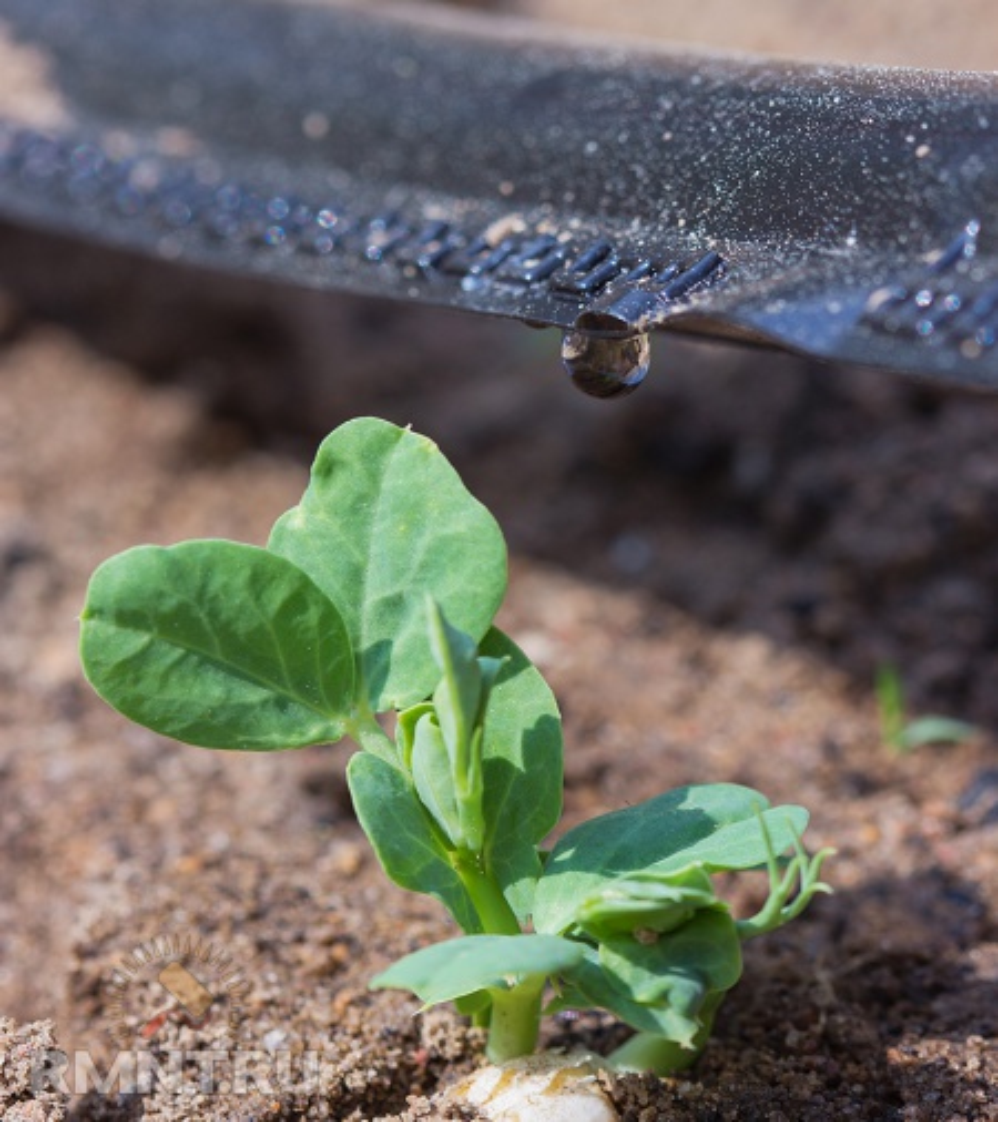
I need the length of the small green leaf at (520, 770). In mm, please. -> It comes to about 17 mm.
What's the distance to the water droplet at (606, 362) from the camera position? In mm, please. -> Around 137 mm.
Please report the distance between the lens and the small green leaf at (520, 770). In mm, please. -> Roughly 128 mm.
